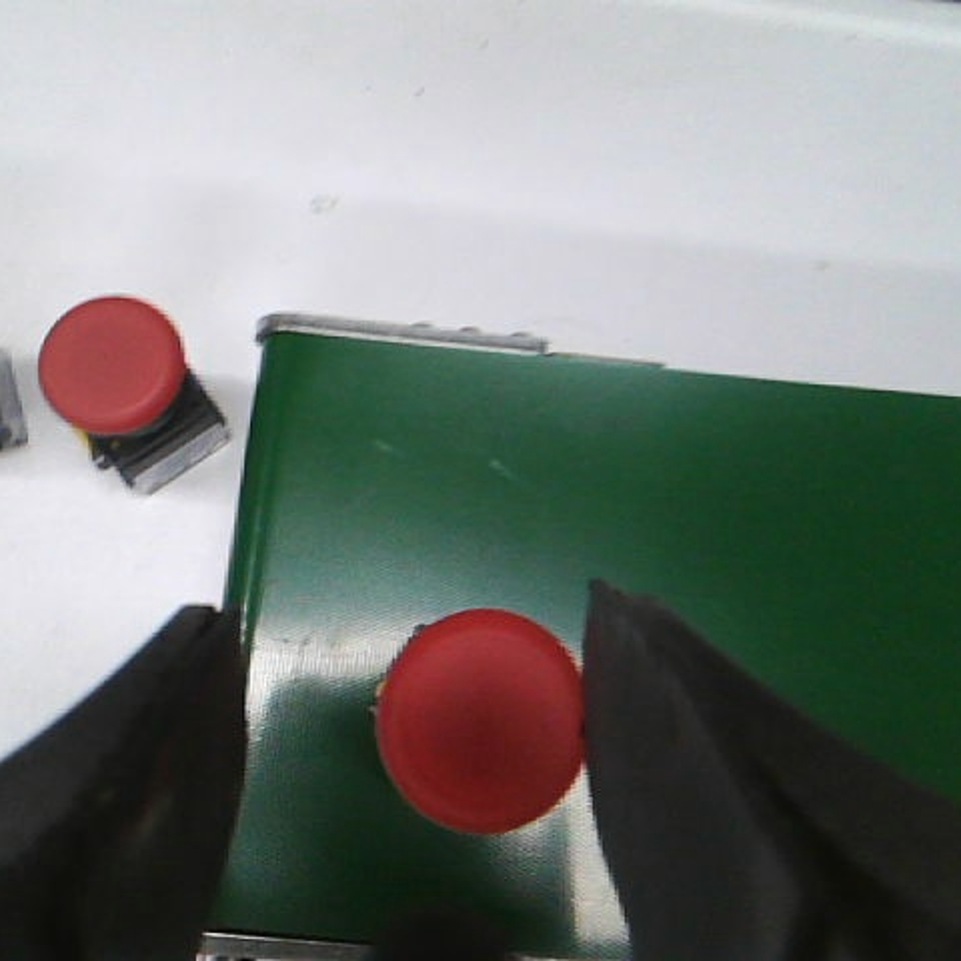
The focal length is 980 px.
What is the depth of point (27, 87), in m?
0.363
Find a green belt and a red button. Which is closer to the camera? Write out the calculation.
Green belt: at (769, 543), depth ≈ 26.0 cm
Red button: at (483, 723), depth ≈ 14.0 cm
Compare the depths: 14.0 < 26.0
Closer: red button
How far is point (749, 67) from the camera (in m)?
0.375
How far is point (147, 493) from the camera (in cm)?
32.7
